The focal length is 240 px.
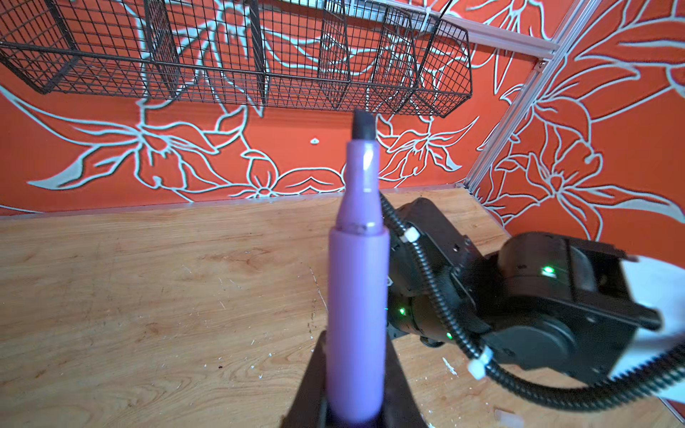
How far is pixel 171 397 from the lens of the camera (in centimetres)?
31.0

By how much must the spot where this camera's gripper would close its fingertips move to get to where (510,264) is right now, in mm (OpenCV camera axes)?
(118, -11, 80)

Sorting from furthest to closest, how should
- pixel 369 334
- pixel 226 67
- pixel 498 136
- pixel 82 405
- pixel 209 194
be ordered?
pixel 498 136 → pixel 209 194 → pixel 226 67 → pixel 82 405 → pixel 369 334

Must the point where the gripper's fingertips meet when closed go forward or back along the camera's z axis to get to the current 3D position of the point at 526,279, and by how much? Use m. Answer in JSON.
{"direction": "forward", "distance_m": 0.061}

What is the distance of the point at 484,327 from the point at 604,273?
0.083 meters

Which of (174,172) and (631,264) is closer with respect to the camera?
(631,264)

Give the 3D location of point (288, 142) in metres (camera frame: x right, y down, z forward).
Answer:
(-0.137, -0.135, 0.546)

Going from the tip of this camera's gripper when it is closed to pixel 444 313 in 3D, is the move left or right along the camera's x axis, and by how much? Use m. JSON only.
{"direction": "right", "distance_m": 0.065}

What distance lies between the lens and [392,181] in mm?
735

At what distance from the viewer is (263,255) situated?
481 millimetres

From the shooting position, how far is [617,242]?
1.758ft

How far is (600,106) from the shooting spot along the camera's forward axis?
54.2 centimetres

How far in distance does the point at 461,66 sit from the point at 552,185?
38.9 cm

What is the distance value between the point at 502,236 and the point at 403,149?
14.11 inches

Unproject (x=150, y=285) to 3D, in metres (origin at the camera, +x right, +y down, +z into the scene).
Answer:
(-0.329, 0.125, 0.399)

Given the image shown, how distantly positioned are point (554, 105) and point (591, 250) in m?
0.652

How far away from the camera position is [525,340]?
5.71 inches

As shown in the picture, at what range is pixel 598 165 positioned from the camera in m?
0.555

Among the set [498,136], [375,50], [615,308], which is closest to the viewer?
[615,308]

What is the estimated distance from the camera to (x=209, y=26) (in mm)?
370

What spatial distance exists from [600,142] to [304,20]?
685 mm

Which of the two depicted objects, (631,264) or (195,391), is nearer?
(631,264)

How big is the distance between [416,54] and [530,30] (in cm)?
30.3

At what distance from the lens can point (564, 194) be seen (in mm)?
618

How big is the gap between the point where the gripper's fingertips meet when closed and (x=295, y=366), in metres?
0.329

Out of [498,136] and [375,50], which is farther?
[498,136]

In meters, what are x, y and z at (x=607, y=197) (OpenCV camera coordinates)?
(0.589, -0.017, 0.544)
